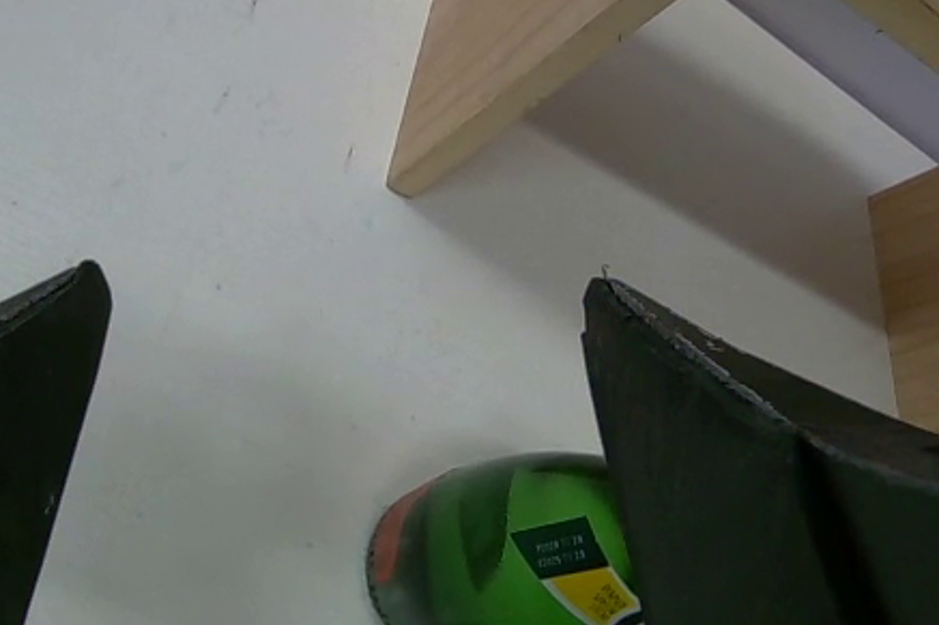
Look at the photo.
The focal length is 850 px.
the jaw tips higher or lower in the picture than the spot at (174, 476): higher
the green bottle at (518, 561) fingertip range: 14.3 cm
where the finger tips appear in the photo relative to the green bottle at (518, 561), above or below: above
